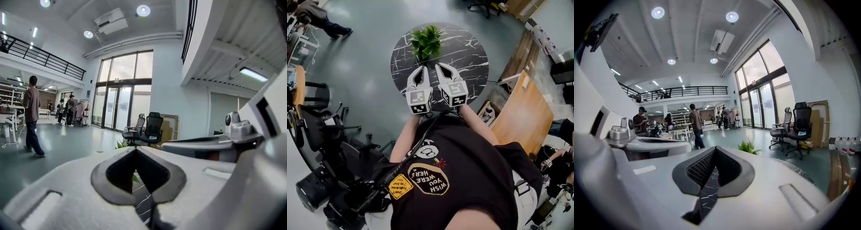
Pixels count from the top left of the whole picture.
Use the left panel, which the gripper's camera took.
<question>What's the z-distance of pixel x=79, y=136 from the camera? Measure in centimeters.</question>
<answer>~253 centimeters</answer>
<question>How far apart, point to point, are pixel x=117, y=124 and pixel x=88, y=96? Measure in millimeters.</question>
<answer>~2601 millimeters</answer>
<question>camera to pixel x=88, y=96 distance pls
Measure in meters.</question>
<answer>~4.04 meters</answer>
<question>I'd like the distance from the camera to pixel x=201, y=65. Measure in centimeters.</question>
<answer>~180 centimeters</answer>
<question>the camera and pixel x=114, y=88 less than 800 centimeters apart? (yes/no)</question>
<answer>Yes</answer>
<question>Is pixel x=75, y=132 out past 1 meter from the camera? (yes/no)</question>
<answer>Yes</answer>
